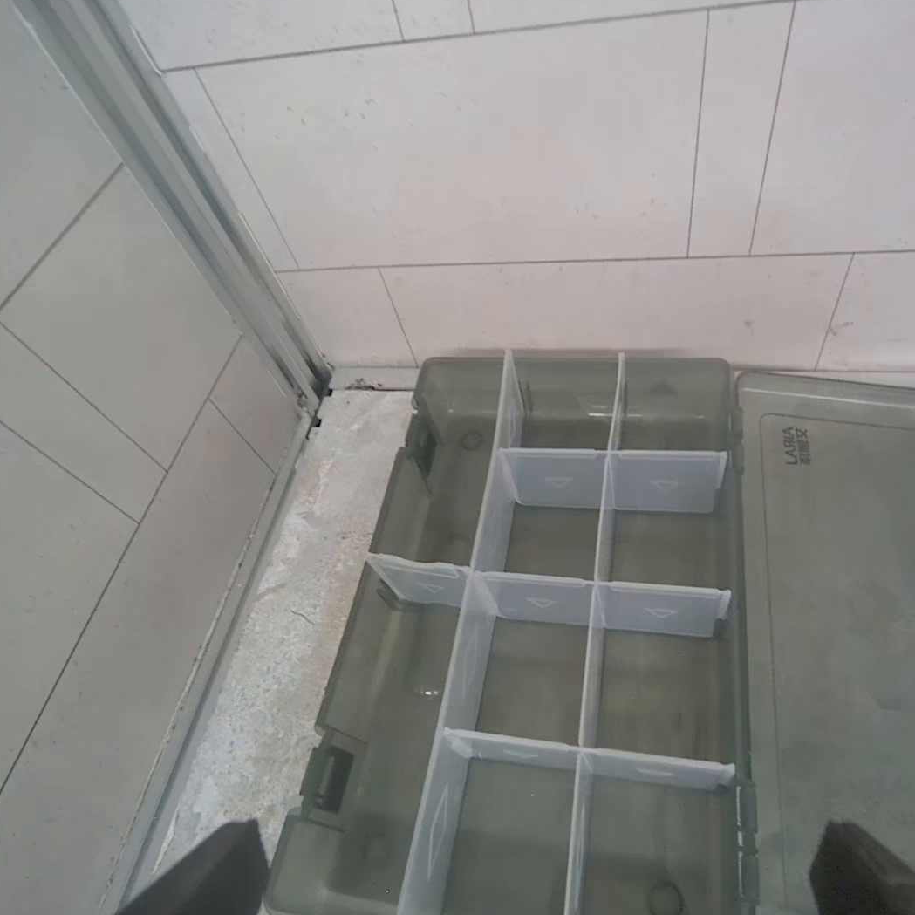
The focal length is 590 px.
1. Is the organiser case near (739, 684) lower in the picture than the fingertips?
No.
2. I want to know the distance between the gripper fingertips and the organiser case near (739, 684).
~23.3 cm.
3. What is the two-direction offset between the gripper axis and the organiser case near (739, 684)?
Right: 10.2 cm and down: 12.4 cm.
